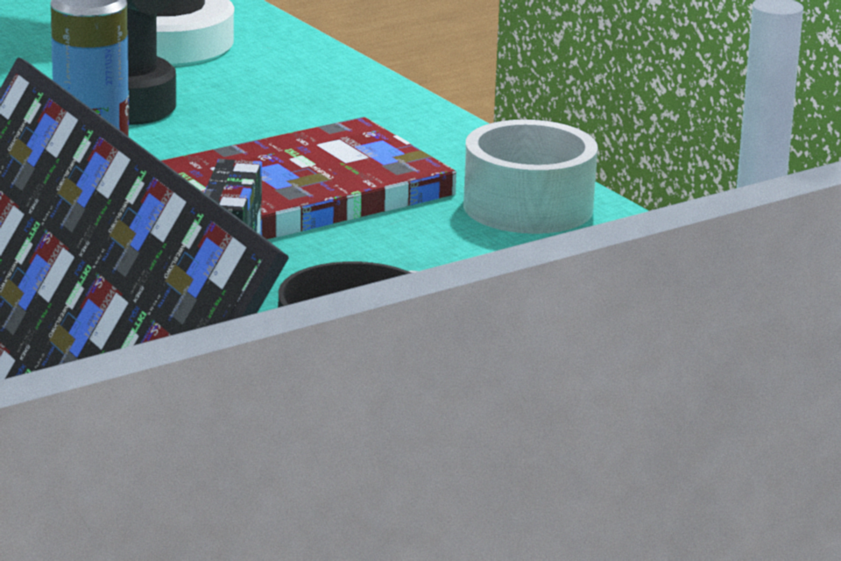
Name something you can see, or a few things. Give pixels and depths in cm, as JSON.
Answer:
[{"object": "book", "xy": [329, 174], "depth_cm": 192.9}]

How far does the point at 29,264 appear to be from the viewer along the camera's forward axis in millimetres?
1581

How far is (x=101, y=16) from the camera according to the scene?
1888mm

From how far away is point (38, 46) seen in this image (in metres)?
2.198

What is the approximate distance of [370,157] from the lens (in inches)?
77.18

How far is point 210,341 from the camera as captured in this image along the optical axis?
1.054m

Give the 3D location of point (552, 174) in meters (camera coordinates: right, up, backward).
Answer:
(0.091, 0.073, -1.876)

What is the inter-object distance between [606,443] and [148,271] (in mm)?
389

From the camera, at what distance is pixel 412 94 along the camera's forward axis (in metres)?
2.128

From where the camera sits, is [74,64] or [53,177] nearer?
[53,177]

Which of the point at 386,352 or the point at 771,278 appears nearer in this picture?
the point at 386,352

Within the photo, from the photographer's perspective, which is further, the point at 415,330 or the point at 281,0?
the point at 281,0

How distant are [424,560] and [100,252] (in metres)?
0.443

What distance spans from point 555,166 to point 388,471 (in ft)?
2.554

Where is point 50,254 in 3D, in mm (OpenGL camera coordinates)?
(-213, 15, -1569)

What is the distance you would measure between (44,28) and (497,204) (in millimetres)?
525

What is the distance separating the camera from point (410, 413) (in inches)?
44.00

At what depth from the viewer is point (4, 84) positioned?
167.1 centimetres
